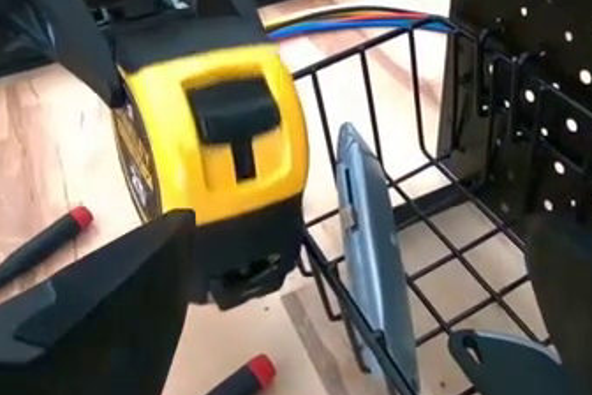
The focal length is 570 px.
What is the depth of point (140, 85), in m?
0.164
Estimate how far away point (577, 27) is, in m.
0.227
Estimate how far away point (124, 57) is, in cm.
17.4
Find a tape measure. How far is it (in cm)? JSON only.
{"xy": [208, 122], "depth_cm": 16.1}
